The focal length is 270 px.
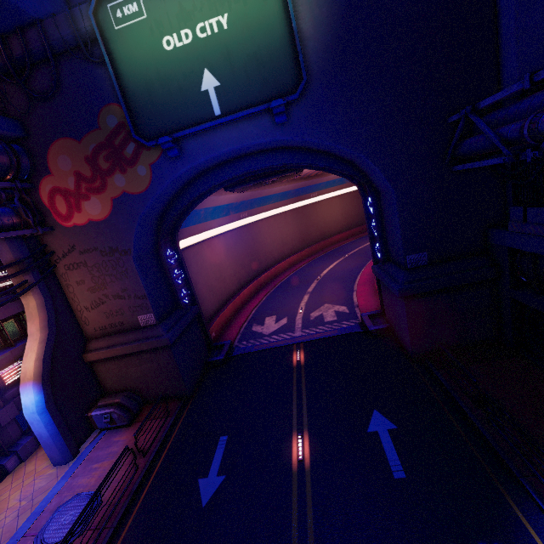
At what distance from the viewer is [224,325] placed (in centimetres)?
2409

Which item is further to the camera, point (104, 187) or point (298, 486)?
point (104, 187)

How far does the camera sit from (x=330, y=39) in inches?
431

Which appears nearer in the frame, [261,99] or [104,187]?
[261,99]

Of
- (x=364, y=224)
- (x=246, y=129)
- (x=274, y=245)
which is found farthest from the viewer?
(x=364, y=224)

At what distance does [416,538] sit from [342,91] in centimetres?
1529

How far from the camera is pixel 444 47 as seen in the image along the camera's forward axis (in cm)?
1073

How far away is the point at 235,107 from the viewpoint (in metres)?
11.3

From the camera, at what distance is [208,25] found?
10617mm

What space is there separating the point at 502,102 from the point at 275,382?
16389 millimetres

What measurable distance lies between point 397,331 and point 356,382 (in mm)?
4216

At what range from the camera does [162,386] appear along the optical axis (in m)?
15.6

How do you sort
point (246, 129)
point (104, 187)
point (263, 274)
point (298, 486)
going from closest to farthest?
point (298, 486) < point (246, 129) < point (104, 187) < point (263, 274)

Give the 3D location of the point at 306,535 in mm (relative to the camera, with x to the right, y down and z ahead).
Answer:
(1010, 7719, 7980)

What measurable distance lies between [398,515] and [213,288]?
778 inches

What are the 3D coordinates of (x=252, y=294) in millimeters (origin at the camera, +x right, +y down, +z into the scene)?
(-2163, 2548, 30766)

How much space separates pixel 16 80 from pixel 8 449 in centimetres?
1754

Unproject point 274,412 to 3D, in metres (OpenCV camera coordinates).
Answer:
(0.10, 6.70, 12.96)

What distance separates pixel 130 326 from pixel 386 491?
1385cm

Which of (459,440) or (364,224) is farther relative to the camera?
(364,224)

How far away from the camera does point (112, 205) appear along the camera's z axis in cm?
1347

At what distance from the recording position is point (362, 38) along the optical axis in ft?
35.6

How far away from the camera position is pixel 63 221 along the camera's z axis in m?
13.9
